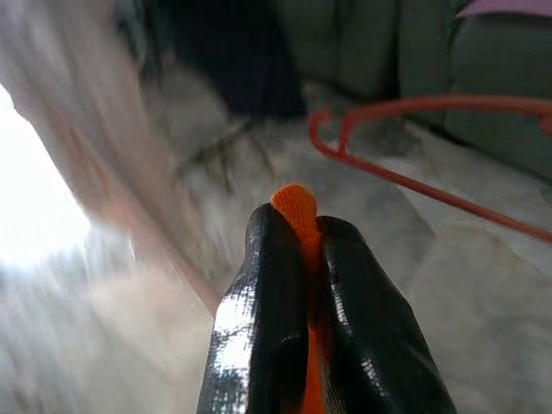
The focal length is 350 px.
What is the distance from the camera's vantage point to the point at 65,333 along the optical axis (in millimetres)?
855

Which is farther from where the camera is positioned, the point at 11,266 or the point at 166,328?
the point at 11,266

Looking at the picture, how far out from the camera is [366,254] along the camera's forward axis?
74 millimetres

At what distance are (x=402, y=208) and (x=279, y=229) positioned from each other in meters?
0.941

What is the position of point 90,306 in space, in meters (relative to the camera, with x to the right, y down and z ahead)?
(-0.481, 0.259, 0.888)

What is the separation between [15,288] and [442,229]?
1.173 metres

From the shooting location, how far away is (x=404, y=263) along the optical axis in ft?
2.833

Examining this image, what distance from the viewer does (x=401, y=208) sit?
957 mm

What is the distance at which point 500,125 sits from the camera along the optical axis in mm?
896

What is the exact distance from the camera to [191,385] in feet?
2.458

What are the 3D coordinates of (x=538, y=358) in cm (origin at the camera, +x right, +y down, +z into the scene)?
(58.9, 34.4, 77.8)

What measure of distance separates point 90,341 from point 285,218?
0.933m

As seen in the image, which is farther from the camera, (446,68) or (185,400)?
(446,68)

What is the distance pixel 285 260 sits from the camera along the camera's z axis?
7.0 centimetres

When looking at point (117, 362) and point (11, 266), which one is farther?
point (11, 266)

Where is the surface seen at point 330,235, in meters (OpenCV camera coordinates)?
(0.012, 0.007, 0.079)

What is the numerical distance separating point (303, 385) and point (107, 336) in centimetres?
92.2

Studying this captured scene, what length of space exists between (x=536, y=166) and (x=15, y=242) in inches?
59.82

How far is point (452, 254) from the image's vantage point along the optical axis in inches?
34.19

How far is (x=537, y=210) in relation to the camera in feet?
2.999

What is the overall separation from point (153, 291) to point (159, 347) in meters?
0.144
